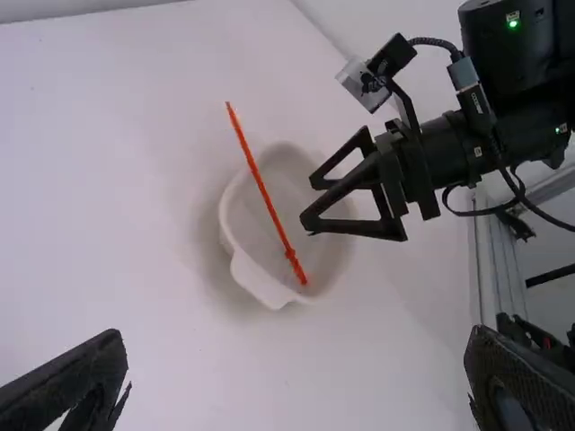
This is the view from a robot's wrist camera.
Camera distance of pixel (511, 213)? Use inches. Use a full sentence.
Pixel (511, 213) lies at roughly 33.4 inches from the camera.
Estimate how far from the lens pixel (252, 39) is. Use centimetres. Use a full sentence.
The distance between the lens and pixel (252, 39) is 59.7 centimetres.
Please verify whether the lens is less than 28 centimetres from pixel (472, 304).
No
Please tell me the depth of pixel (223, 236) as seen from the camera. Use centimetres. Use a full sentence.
The range from the camera to pixel (223, 236) is 31.1 centimetres.
